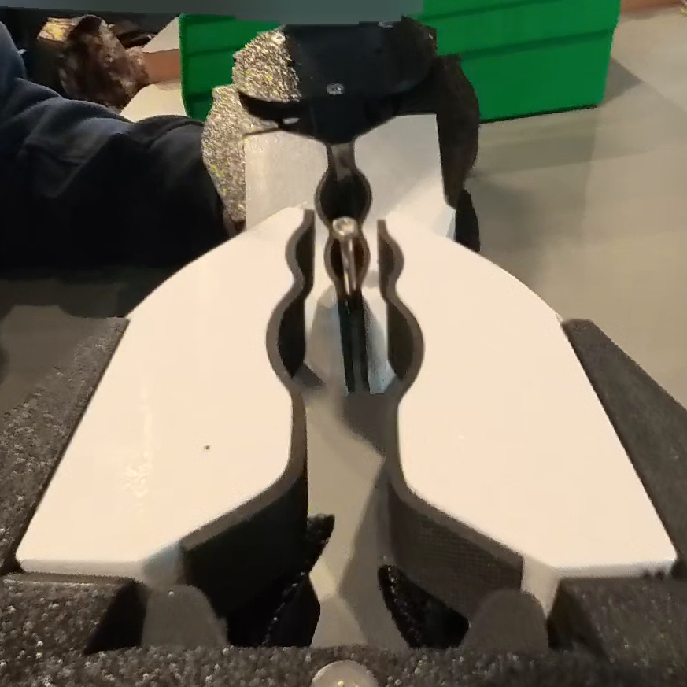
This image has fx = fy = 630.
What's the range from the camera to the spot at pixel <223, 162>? ~19.6 centimeters
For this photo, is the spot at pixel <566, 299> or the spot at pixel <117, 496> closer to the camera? the spot at pixel <117, 496>
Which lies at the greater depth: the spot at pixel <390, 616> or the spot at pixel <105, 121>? the spot at pixel <105, 121>
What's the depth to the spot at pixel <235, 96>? ~21.4 centimeters
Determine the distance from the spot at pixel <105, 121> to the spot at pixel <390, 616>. ~28.5 centimeters
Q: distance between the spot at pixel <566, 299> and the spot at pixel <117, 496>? ~23.3 centimeters
